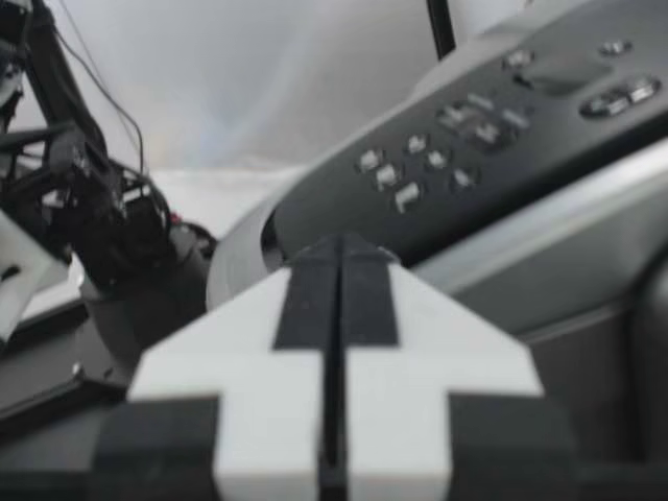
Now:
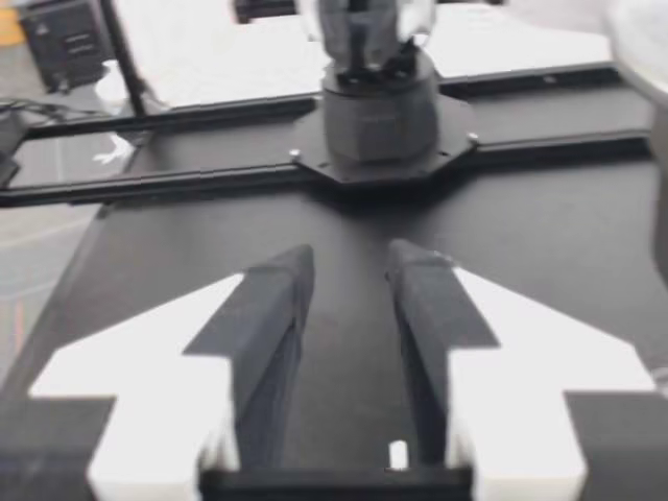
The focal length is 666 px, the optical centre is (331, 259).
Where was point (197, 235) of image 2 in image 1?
out of view
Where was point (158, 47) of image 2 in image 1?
out of view
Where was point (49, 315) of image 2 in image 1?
out of view
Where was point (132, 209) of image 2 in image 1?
out of view
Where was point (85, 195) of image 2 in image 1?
out of view
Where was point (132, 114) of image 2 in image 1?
out of view
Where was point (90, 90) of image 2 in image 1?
out of view
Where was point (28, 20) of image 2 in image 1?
out of view
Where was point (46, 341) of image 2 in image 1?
out of view
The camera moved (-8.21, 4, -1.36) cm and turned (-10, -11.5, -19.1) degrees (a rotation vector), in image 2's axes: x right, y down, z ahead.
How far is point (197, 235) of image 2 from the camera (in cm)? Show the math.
Match in image 1: out of view, so can't triangulate
Estimated depth ~ 67.5 cm
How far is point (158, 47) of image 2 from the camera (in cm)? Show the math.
Match in image 1: out of view, so can't triangulate
Estimated depth ~ 86.2 cm
